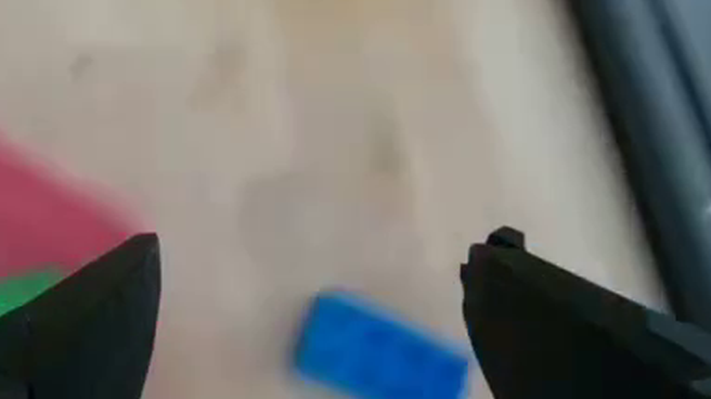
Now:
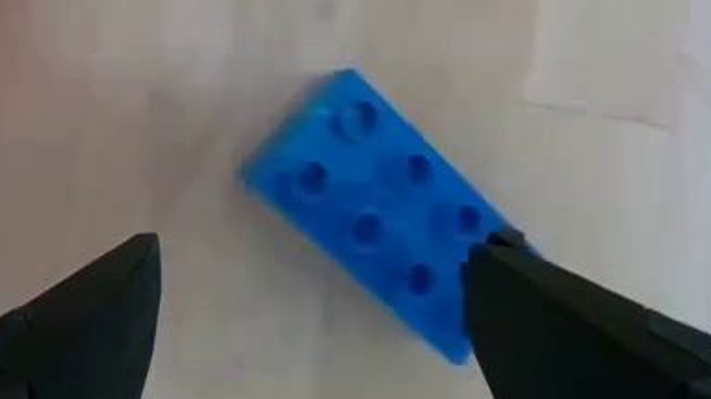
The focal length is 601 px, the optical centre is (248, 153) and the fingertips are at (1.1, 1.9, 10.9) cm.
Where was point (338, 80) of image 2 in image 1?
[328, 296]
